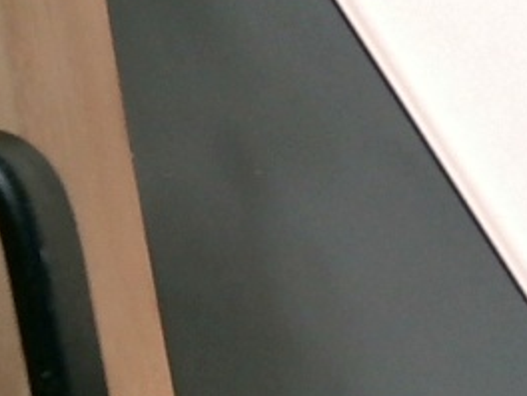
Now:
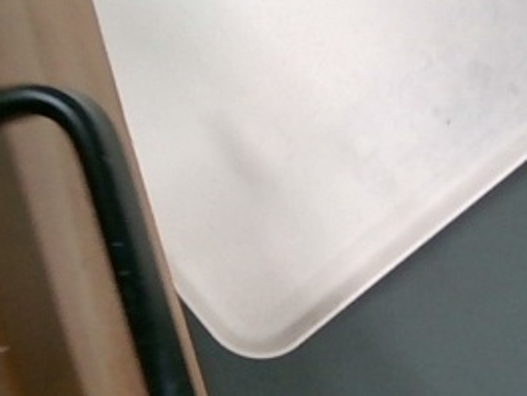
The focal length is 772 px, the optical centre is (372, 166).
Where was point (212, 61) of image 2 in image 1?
out of view
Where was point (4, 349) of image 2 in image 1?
moved
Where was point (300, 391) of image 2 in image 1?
out of view
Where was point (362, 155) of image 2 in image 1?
out of view
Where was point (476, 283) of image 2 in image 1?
out of view
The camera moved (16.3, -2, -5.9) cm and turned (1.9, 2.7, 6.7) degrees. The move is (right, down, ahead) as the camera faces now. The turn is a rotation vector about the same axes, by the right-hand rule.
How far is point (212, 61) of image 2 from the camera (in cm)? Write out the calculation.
Match in image 1: out of view, so can't triangulate
Estimated depth ≈ 43.1 cm
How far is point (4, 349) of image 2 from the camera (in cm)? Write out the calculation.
Match in image 1: it moved, so can't triangulate
Estimated depth ≈ 16.8 cm
